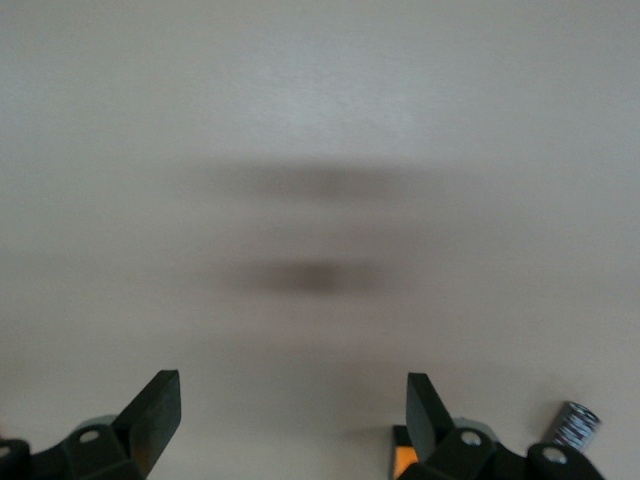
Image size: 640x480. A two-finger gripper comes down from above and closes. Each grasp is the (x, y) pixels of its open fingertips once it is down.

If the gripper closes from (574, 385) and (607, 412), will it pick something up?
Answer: No

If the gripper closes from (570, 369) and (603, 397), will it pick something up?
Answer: No

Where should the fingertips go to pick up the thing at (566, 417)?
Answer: [[542, 446], [590, 395]]

